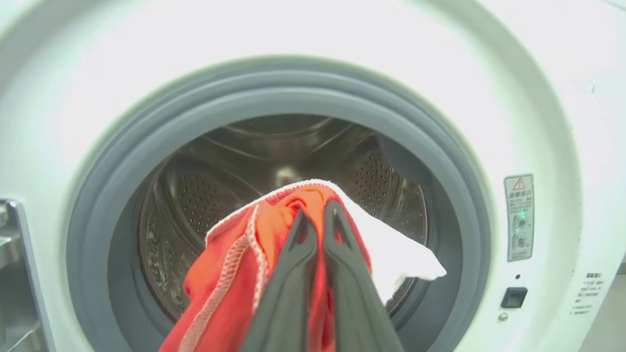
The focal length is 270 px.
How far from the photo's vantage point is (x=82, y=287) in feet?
0.596

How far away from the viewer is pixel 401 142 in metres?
0.178

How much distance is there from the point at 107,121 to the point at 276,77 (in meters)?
0.102

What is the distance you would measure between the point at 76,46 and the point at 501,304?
36.9 cm

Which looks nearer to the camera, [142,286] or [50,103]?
[50,103]

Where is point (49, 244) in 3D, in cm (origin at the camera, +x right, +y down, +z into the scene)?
(-17.1, 4.5, 17.2)

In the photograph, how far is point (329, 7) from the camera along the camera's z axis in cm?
14.6

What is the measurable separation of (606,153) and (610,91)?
0.046 metres

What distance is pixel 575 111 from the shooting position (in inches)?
6.78

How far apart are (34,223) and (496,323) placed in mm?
373

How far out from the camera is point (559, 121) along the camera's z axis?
0.177 m

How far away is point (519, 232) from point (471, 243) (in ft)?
0.152

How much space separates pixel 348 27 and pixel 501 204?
17.8cm

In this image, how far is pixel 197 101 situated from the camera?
155 millimetres

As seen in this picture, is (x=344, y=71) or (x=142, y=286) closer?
(x=344, y=71)

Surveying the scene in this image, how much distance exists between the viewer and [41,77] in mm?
142

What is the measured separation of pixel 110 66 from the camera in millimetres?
145

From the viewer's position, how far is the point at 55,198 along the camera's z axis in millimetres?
164

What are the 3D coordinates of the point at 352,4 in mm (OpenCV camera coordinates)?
(23, -98, 147)

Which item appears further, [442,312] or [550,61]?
[442,312]

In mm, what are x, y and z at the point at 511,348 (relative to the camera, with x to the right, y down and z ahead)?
(194, 169, 253)
